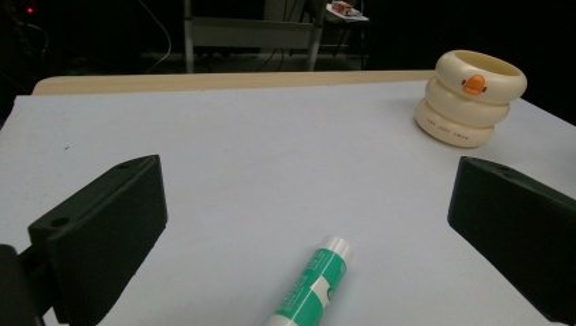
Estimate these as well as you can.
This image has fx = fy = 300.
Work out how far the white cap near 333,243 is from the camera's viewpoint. 21.0cm
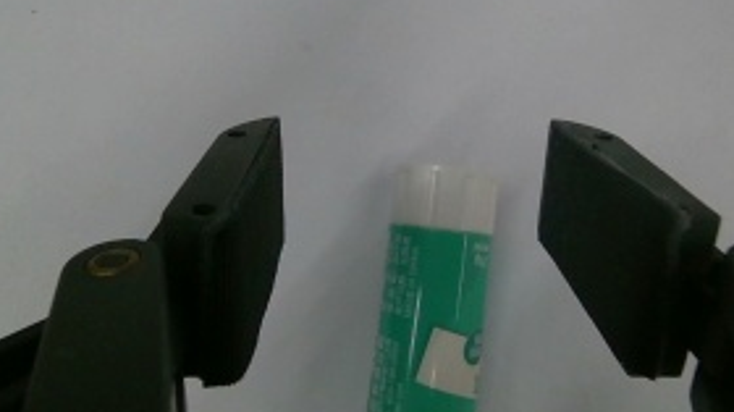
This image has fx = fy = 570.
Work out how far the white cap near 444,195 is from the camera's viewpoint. 12.9cm
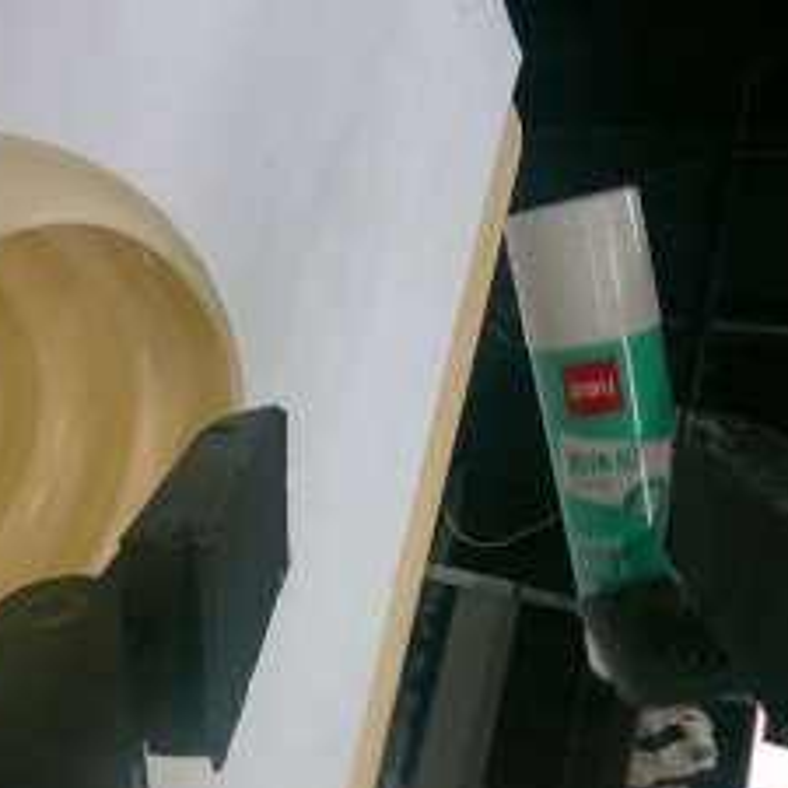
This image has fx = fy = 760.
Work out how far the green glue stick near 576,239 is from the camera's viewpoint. 13.6cm
